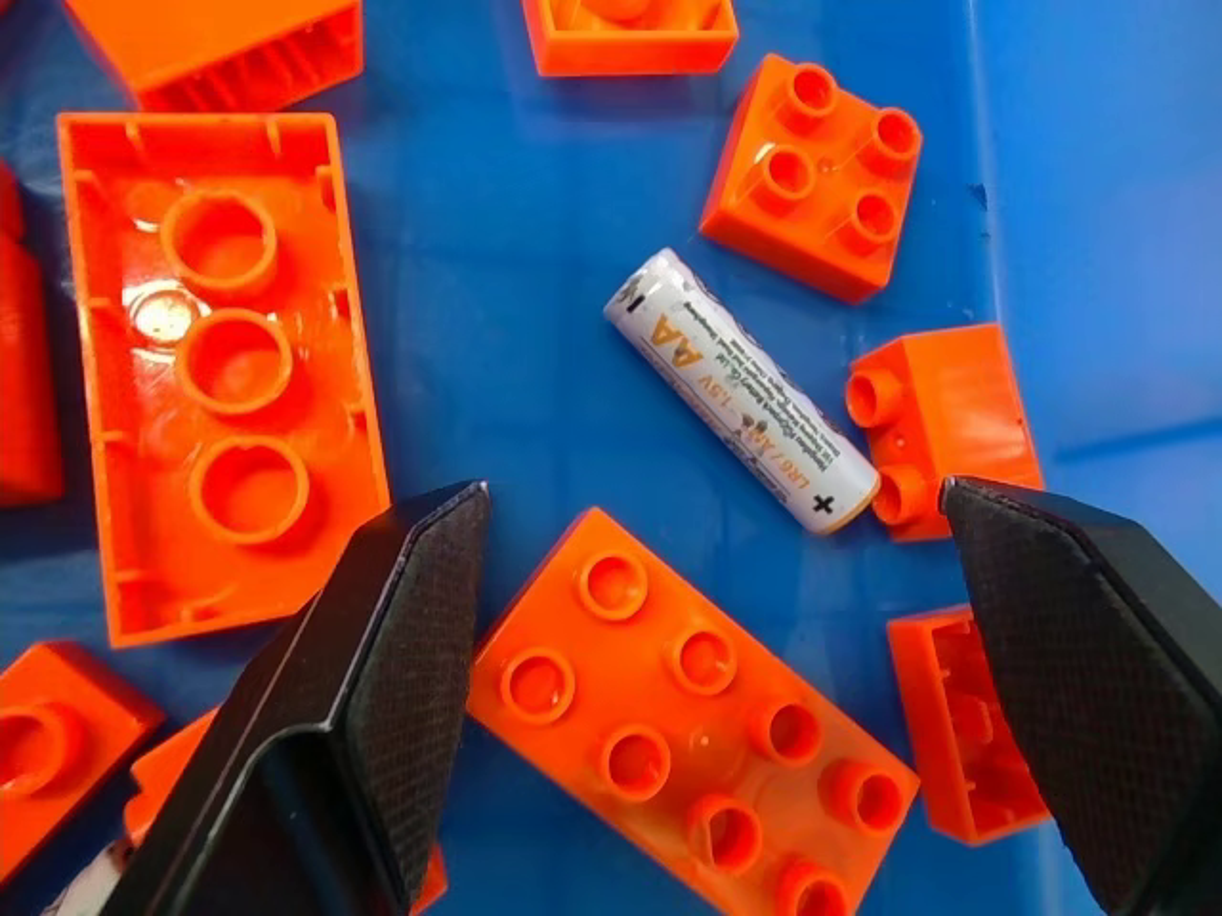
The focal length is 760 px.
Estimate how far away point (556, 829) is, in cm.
10.3
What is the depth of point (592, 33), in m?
0.113
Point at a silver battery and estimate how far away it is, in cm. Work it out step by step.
Pixel: (663, 310)
Opposite edges: (633, 278), (856, 513)
Span in the image = sqrt((856 - 633)^2 + (513 - 278)^2) = 324 px
Physical span ≈ 4.7 cm
Distance from the camera = focal length * physical span / span in the image = 760 * 4.7 / 324 = 11.0 cm
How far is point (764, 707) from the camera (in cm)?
9.9
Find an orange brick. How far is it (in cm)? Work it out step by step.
Pixel: (613, 676)
Opposite edges: (520, 600), (869, 879)
Span in the image = sqrt((869 - 520)^2 + (879 - 600)^2) = 447 px
Physical span ≈ 6.0 cm
Distance from the camera = focal length * physical span / span in the image = 760 * 6.0 / 447 = 10.2 cm
